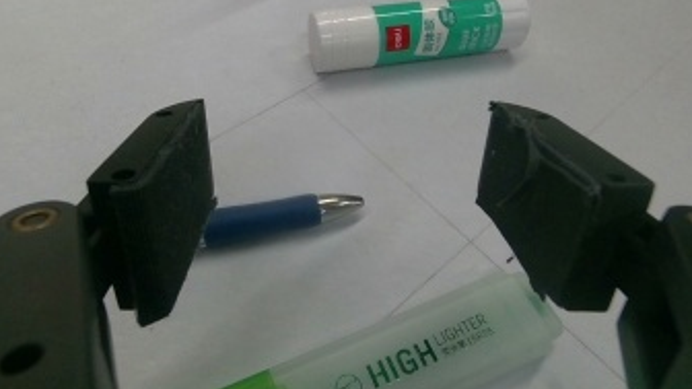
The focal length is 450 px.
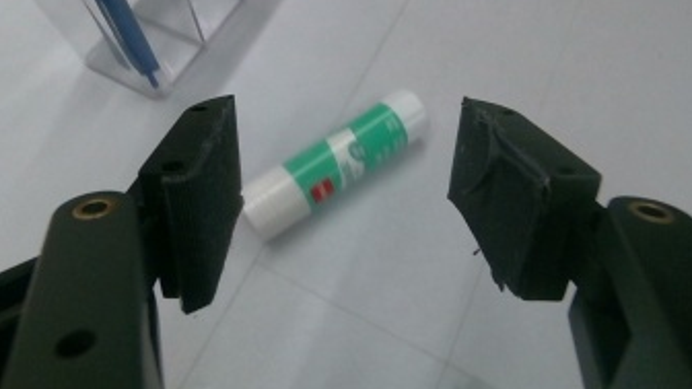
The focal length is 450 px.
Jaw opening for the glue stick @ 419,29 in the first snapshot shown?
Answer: 24 mm
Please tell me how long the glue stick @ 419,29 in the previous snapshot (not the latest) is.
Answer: 98 mm
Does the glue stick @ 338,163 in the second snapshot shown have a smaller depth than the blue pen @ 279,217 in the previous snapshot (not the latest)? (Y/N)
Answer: N
